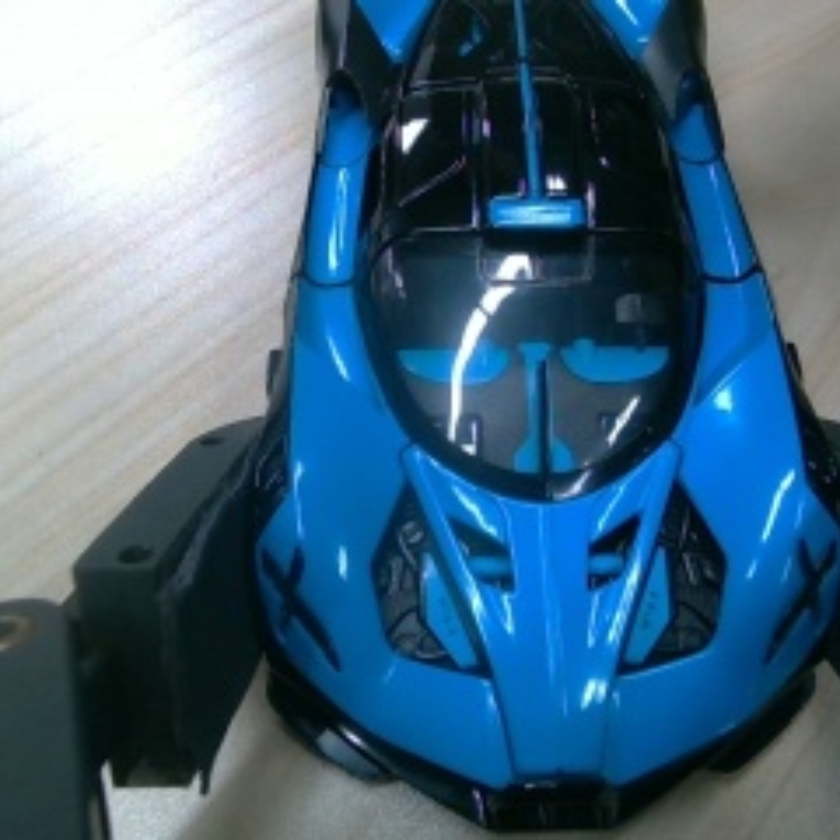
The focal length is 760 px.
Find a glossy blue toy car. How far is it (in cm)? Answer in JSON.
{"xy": [547, 565], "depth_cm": 7.5}
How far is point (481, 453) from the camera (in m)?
0.080
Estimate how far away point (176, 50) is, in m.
0.164
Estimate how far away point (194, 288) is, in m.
0.131
